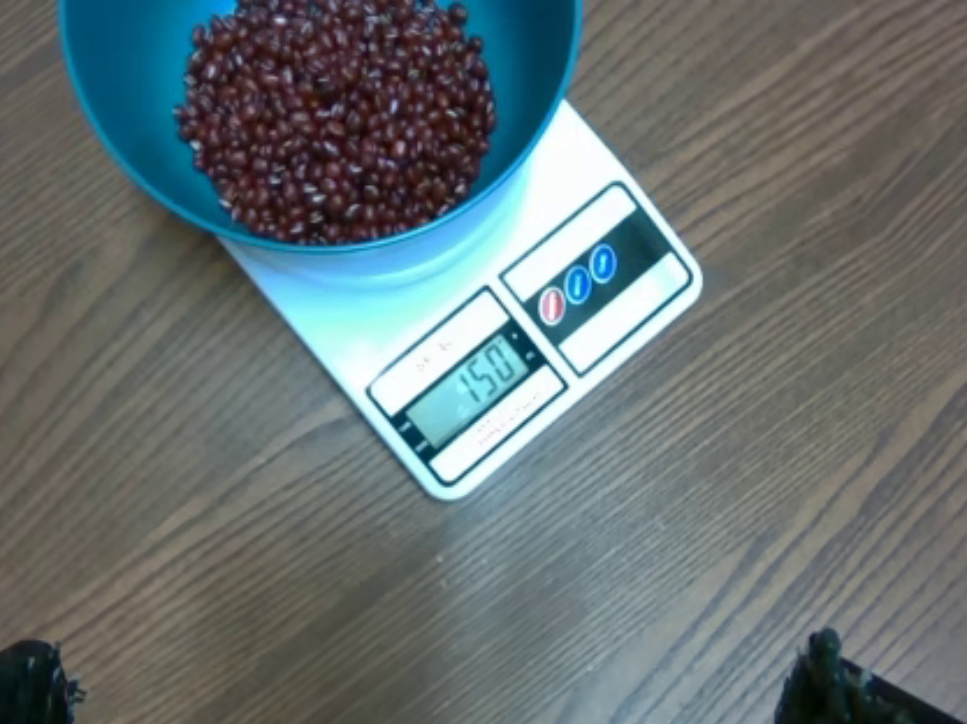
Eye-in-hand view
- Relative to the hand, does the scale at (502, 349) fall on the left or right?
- Right
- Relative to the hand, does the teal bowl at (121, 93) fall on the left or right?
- Left
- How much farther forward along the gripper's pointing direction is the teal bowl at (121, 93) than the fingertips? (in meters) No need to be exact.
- 0.21 m
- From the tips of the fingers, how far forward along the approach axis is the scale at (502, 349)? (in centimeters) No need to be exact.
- 23 cm
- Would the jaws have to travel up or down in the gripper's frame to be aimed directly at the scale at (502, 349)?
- Down
